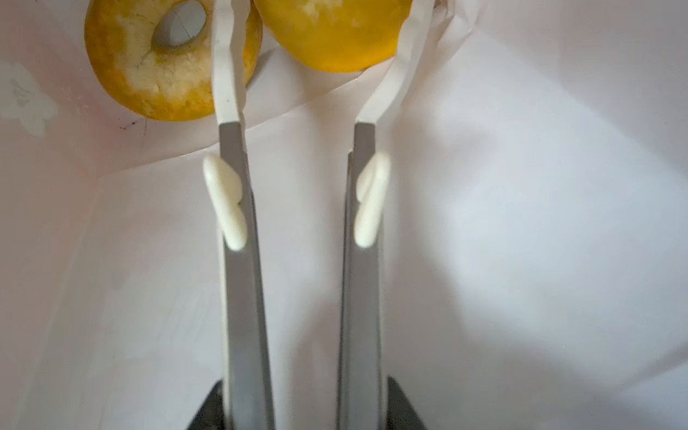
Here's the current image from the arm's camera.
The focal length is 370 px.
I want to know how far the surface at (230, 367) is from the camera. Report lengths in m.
Estimated at 0.080 metres.
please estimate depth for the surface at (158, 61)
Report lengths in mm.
I'd estimate 172 millimetres.
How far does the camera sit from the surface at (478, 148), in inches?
Close to 4.7 inches.
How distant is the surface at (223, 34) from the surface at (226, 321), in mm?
90 millimetres or so.
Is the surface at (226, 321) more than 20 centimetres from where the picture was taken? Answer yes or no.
No.
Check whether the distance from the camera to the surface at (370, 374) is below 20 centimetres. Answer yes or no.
Yes.
